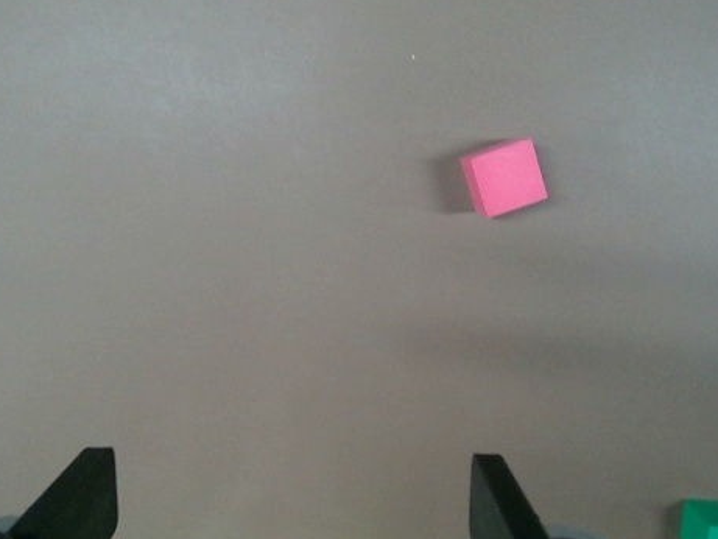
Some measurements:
camera distance: the pinkish-red foam cube at pixel column 505, row 179 less than pixel column 150, row 482? Write 1 for yes and 0 for no. 1
Find the real distance, not the image one, between the pinkish-red foam cube at pixel column 505, row 179 and pixel column 150, row 482. 0.527m
I'd like the distance from the camera to pixel column 642, row 8. 0.593m
What's the straight distance from pixel column 24, row 360 over to pixel column 396, row 145? 0.486m
